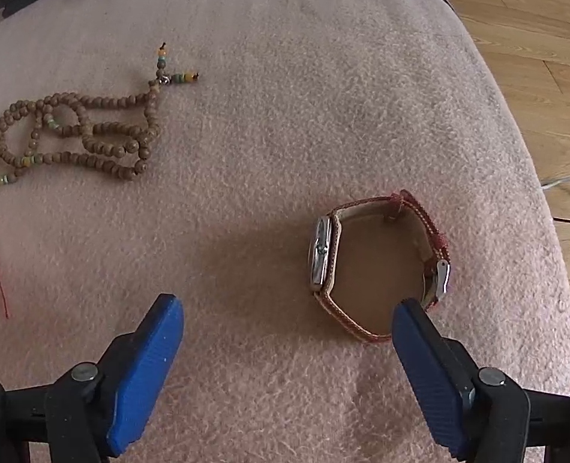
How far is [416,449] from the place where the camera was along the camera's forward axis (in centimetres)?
12.4

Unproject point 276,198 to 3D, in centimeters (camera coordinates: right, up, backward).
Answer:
(-0.4, 1.5, -17.1)

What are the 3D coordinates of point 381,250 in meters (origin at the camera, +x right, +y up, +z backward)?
(0.043, -0.009, -0.159)

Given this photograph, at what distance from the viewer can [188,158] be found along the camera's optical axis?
0.599 ft

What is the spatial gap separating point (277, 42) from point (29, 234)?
19.2cm

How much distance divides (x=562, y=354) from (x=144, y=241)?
0.696 feet

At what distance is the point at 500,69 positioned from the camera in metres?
0.651

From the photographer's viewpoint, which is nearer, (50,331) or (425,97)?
(50,331)

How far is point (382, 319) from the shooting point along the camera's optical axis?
147 mm

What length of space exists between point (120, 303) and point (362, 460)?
4.85 inches

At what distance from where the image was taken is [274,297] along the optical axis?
154 mm

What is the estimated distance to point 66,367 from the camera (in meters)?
0.143

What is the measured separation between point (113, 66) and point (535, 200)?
0.938 ft

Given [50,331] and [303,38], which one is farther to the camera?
[303,38]

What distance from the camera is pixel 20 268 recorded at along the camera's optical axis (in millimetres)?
162

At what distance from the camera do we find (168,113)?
0.646ft

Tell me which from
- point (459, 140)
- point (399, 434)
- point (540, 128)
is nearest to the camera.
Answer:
point (399, 434)

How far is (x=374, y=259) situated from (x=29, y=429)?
141 mm

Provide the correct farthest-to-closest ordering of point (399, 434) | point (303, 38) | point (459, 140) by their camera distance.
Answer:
point (303, 38)
point (459, 140)
point (399, 434)

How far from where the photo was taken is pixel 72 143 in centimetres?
19.4

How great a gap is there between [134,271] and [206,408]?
70mm

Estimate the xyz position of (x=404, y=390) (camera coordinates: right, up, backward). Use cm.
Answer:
(4.8, -6.6, -13.6)
